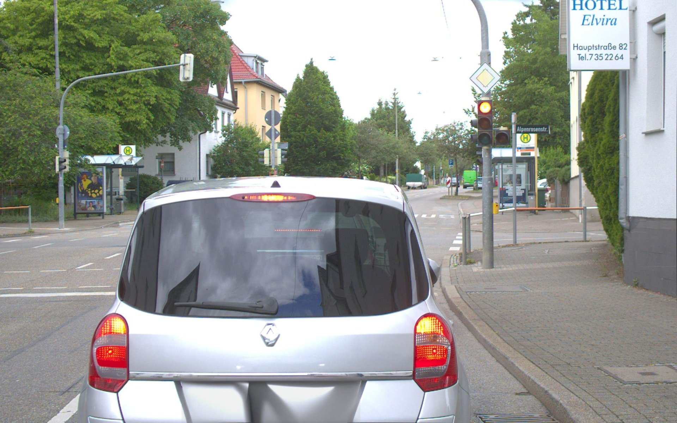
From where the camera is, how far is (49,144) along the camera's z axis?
4902 centimetres

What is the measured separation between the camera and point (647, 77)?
1606 cm

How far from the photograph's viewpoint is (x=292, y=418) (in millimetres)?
4774

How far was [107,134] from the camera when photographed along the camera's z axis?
51885mm

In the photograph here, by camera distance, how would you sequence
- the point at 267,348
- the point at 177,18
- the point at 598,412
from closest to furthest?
the point at 267,348 → the point at 598,412 → the point at 177,18

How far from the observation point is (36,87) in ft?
173

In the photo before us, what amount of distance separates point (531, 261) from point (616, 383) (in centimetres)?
1370

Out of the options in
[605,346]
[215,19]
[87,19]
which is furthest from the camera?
[215,19]

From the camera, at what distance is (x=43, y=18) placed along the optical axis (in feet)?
206

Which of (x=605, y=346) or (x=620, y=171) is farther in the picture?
(x=620, y=171)

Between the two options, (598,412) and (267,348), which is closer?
(267,348)

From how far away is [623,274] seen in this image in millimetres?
18577

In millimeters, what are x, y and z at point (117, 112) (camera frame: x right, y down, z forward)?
(-11163, -4789, 61654)

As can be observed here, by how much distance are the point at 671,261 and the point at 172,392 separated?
445 inches

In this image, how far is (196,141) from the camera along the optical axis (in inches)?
3099

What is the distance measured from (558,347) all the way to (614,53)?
622 cm

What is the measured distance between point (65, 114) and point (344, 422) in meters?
47.8

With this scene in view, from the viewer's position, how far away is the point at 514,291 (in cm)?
1651

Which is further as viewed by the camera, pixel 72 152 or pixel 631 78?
pixel 72 152

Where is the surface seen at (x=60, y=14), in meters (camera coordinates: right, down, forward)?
(-14.18, -9.82, 62.06)

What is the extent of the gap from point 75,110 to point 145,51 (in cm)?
1428

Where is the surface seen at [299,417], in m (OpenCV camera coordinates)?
(-0.15, 0.82, 4.77)

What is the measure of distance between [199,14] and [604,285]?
5304 centimetres
